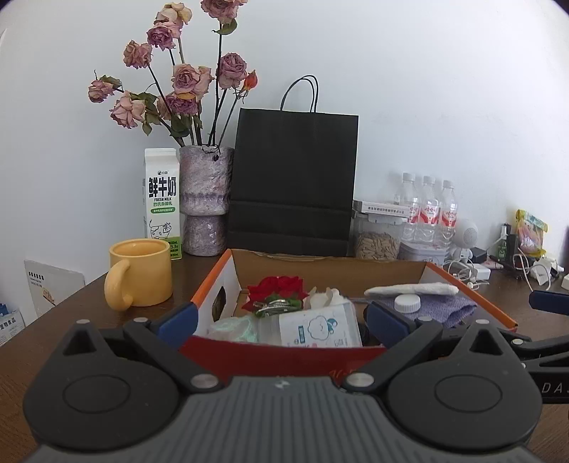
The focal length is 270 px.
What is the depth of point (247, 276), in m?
0.404
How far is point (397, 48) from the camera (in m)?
0.545
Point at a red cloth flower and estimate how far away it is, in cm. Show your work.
Location: (283, 286)
Endpoints: (248, 296), (302, 284)
Span in the image = √((302 - 248)² + (296 - 284)²) = 55 px
Physical span ≈ 5.0 cm
Distance from the camera = focal length × physical span / span in the image = 270 × 5.0 / 55 = 24.5 cm
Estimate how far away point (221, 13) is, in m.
0.305
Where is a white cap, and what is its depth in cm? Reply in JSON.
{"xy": [405, 302], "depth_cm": 25.4}
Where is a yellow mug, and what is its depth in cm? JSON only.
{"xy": [139, 277], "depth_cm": 31.8}
